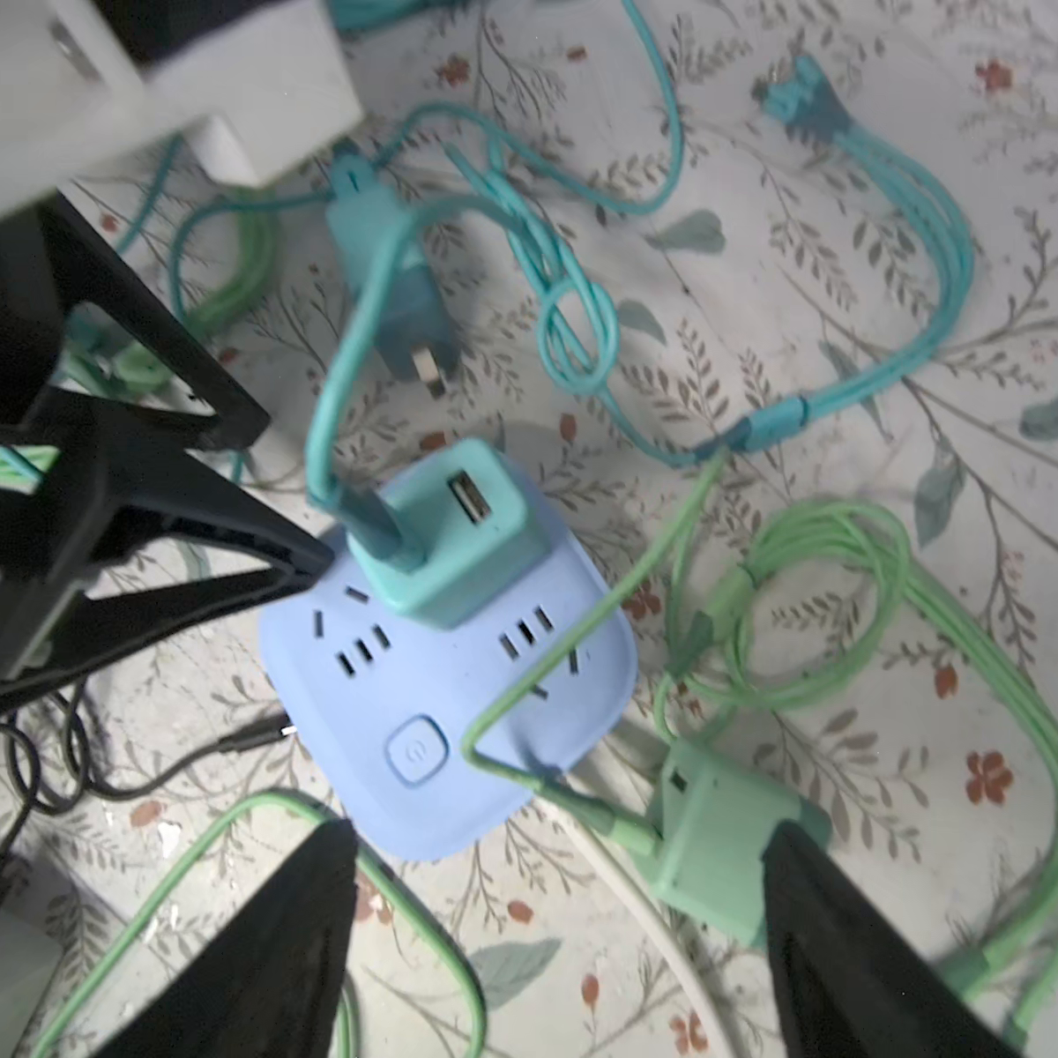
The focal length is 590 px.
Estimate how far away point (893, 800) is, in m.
0.198
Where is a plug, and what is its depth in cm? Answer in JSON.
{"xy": [460, 501], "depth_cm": 13.8}
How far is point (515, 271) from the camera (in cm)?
23.1
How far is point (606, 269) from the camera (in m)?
0.231
